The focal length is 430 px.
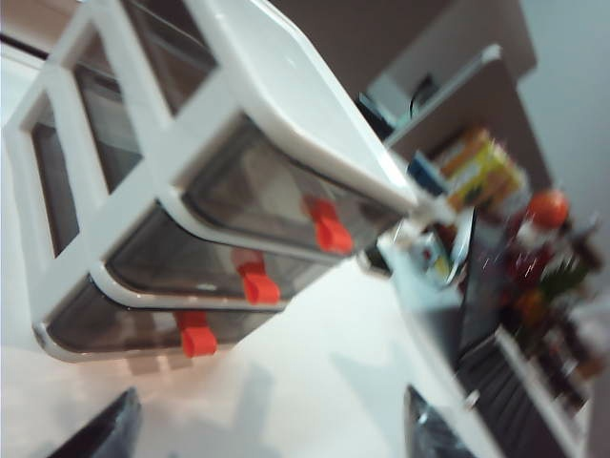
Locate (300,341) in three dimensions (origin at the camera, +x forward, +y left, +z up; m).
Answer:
(0.371, 0.011, -0.095)

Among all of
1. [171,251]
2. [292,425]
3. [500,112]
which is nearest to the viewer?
[171,251]

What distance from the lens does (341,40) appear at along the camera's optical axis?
1.966 ft

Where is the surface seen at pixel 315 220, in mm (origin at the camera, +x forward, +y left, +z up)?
(196, -1, 4)

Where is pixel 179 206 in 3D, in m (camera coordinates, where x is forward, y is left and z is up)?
(0.153, 0.047, 0.008)

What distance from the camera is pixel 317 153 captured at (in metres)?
0.155

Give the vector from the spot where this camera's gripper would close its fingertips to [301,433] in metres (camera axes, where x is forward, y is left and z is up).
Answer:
(0.206, -0.001, -0.103)

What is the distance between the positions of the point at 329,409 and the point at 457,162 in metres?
0.691

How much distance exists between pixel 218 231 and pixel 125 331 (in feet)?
0.278

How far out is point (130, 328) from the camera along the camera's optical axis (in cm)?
21.3

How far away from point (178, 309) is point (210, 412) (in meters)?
0.078

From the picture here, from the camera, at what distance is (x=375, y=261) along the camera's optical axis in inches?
24.44

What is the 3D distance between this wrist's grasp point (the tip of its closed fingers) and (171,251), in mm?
100

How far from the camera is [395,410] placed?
420 millimetres

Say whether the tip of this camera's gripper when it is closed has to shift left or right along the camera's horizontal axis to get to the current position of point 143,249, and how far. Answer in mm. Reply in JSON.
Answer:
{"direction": "left", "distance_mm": 57}

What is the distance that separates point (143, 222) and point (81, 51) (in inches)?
4.88

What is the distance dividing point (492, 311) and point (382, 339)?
0.347 meters

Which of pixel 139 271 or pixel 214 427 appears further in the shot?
pixel 214 427

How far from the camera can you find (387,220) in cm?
22.7

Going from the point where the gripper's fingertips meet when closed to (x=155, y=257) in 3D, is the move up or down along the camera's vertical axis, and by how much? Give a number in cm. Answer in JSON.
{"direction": "up", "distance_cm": 2.7}

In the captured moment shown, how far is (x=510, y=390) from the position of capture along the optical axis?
714 millimetres

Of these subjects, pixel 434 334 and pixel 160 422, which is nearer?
pixel 160 422

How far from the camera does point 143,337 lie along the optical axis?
0.226 m

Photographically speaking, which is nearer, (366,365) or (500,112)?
(366,365)

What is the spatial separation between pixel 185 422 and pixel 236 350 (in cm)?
7.1

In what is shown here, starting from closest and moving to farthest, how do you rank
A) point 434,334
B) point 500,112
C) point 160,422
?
point 160,422, point 434,334, point 500,112

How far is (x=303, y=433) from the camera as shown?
0.993 feet
